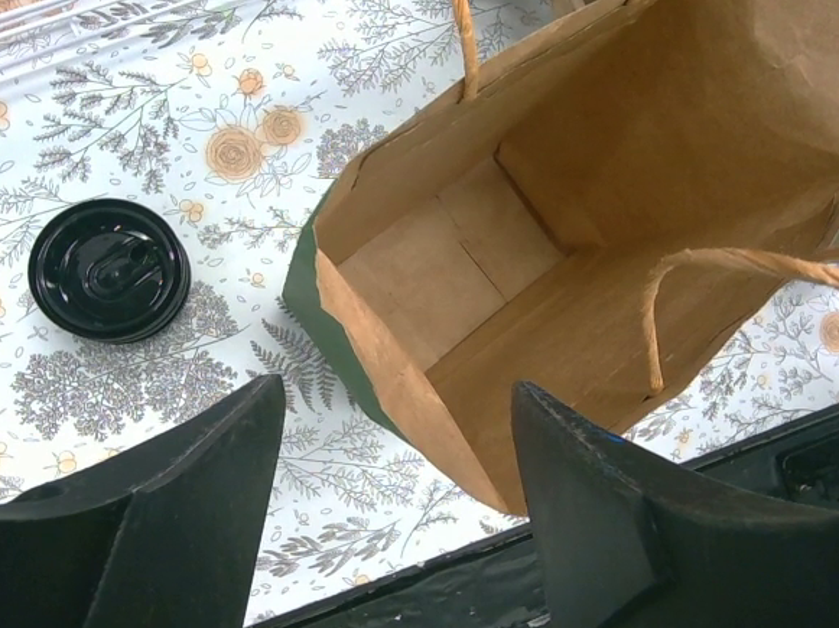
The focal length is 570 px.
Looking through the camera, the black lid at 109,275 is about 36.3 centimetres away.
Ignoring sideways offset, the bag at 679,126 is ahead of the fingertips along the tool axis by 18.1 centimetres.
To center on the black lid at 109,275, the arm must translate left.
In the left-right direction, the bag at 679,126 is displaced from the claw by 14.4 centimetres right.
